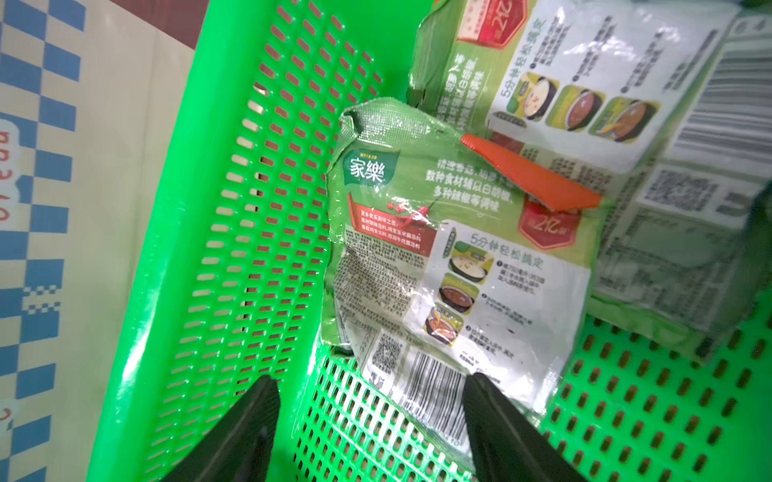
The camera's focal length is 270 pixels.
Operator: Should the packet at 459,272 go down or up in the frame in order to reach the green basket at 649,417?
Robot: Down
Operator: If a person nudged the green basket at 649,417 into line with the gripper, toward which side of the image would they nudge it?
Robot: Left
Operator: is the green basket at 649,417 left or right of the packet at 459,272 in this picture?
Robot: Right
Operator: Picture the gripper moving 2 cm forward the way it points: would its fingertips end up past the green basket at 649,417? Reply YES or NO.
Robot: YES
